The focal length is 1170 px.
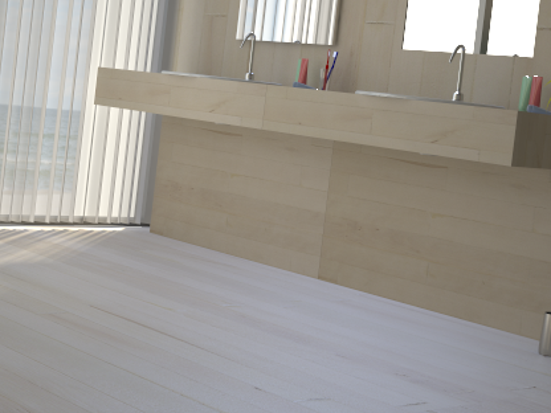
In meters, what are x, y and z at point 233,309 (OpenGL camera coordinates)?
(-0.14, -0.35, -4.01)

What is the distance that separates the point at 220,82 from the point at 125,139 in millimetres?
1072

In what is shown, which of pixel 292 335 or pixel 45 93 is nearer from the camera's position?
pixel 292 335

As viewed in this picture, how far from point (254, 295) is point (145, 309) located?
593 millimetres

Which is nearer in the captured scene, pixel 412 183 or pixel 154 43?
pixel 412 183

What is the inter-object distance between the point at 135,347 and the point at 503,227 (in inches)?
60.3

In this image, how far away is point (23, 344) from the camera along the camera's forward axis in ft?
10.4

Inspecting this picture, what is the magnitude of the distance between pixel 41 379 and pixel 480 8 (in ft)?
7.86

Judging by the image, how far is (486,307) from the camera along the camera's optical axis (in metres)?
4.22

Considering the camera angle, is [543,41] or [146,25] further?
[146,25]

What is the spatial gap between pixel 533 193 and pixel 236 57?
1.92 m

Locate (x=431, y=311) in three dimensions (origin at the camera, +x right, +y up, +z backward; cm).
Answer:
(58, -39, -440)

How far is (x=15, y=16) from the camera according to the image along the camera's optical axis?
5197 millimetres

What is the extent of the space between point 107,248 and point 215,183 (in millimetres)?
613

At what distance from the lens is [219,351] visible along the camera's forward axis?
3.34 m

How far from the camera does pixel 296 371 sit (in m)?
3.20

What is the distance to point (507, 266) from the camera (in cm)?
416

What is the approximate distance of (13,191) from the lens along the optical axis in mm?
5369

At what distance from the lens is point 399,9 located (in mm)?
4746

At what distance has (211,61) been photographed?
566 centimetres

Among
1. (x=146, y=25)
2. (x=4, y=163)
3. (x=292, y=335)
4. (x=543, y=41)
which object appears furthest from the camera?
(x=146, y=25)

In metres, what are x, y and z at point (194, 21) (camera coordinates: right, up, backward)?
(-0.40, 0.92, -5.77)

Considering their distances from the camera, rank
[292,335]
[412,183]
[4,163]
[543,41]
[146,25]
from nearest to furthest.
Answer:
1. [292,335]
2. [543,41]
3. [412,183]
4. [4,163]
5. [146,25]
